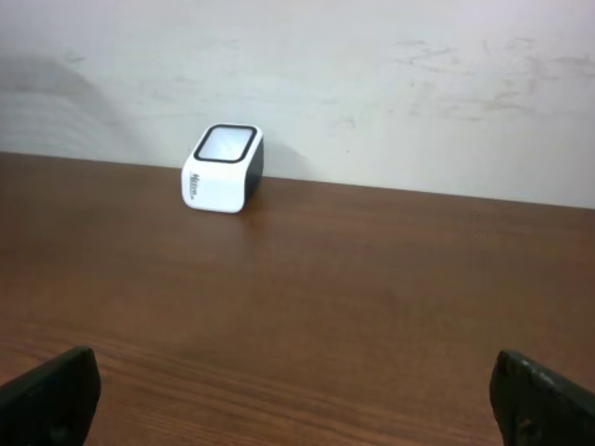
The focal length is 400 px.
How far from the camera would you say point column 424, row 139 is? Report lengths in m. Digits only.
0.587

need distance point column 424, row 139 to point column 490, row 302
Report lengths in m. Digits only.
0.276

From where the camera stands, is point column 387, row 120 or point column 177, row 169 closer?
point column 387, row 120

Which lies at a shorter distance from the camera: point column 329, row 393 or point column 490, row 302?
point column 329, row 393

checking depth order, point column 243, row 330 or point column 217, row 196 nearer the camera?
point column 243, row 330

